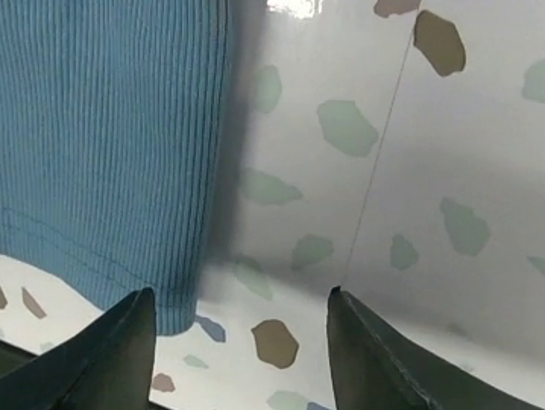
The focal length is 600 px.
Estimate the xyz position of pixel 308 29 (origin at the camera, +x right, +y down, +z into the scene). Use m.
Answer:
(0.008, -0.037, 0.129)

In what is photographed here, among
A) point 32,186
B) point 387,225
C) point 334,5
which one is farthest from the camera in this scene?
point 32,186

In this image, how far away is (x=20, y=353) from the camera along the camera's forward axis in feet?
0.734

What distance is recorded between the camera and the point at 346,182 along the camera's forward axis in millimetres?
144

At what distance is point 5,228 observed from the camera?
18.0cm

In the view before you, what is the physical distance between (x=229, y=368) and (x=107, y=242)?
0.059 metres

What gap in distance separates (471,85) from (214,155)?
0.059m

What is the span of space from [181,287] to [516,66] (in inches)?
3.83

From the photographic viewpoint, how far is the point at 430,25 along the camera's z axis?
0.396ft

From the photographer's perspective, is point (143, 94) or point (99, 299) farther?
point (99, 299)

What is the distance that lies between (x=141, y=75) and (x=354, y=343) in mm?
78

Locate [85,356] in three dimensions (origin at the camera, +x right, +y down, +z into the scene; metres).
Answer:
(-0.031, 0.025, 0.096)

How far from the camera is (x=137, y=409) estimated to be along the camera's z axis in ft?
0.390

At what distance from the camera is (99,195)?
0.531 feet

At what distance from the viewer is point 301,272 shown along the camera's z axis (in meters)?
0.161

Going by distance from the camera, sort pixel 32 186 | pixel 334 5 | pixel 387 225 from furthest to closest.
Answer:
1. pixel 32 186
2. pixel 387 225
3. pixel 334 5

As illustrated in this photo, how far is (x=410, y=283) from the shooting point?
0.152m

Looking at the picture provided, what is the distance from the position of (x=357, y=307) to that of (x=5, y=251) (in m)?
0.116

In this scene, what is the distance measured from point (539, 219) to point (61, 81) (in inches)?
4.66

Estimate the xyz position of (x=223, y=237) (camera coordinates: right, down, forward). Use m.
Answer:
(-0.014, 0.009, 0.164)

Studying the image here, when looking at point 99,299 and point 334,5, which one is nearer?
point 334,5

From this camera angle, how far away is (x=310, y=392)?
0.183 m

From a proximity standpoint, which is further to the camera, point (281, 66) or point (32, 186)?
point (32, 186)
